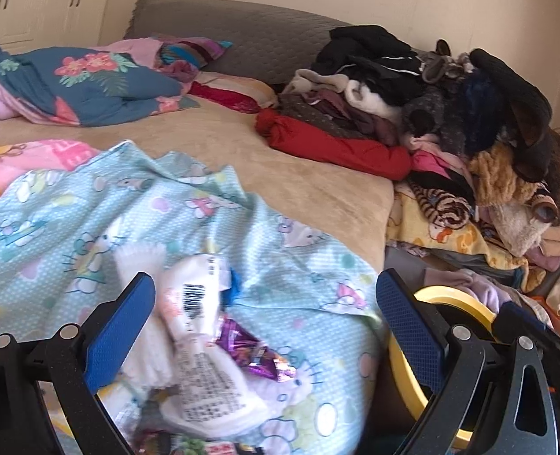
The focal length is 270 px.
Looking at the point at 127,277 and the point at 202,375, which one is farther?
the point at 127,277

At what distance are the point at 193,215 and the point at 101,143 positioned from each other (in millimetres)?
393

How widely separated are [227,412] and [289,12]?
1785 mm

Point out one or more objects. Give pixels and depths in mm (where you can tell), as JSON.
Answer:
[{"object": "grey headboard", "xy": [262, 36], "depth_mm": 1276}, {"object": "floral quilt", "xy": [85, 84], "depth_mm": 556}, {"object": "bed", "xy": [306, 168], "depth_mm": 732}, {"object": "purple foil wrapper", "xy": [257, 353], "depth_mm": 222}, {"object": "pale blue cartoon blanket", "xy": [20, 230]}]

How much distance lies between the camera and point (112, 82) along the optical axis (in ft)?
2.023

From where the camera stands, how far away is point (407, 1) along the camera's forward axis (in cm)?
106.8

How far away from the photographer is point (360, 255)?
464 mm

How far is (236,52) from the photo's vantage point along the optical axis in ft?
4.383

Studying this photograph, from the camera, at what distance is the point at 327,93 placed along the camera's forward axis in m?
0.836

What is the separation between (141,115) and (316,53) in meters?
1.013

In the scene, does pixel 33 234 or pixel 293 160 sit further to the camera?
pixel 293 160

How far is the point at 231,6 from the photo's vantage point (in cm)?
127.5

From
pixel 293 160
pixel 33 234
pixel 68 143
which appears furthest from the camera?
pixel 293 160

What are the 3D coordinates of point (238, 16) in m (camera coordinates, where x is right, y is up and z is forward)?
(-0.231, 1.272, 1.266)

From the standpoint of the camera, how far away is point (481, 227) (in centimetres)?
80.0

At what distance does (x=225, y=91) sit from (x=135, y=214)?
41.47 inches

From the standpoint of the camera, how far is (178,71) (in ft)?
3.320

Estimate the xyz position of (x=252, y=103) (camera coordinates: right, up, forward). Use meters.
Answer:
(-0.119, 0.564, 1.145)
